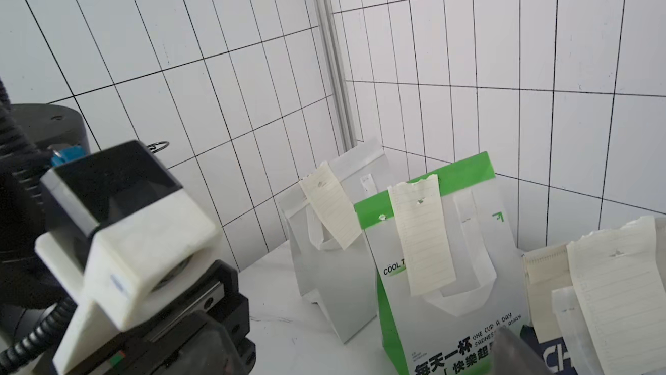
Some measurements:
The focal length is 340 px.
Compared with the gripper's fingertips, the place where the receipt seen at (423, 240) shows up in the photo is higher.
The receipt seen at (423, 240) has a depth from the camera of 43.3 cm.
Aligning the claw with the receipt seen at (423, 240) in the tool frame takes 8.7 cm to the right and 19.6 cm down.
